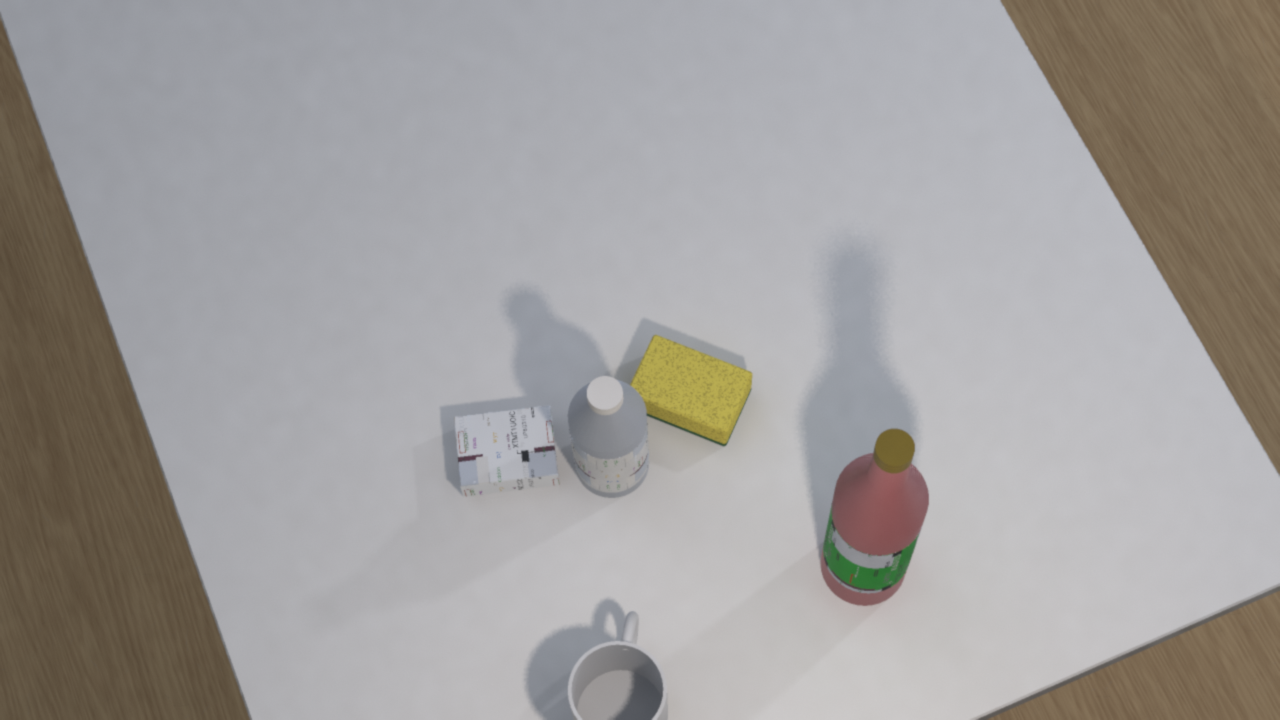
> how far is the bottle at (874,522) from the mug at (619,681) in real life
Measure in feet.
1.0 ft
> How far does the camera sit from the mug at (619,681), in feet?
5.7 ft
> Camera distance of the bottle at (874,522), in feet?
5.2 ft
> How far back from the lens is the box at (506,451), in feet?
5.9 ft
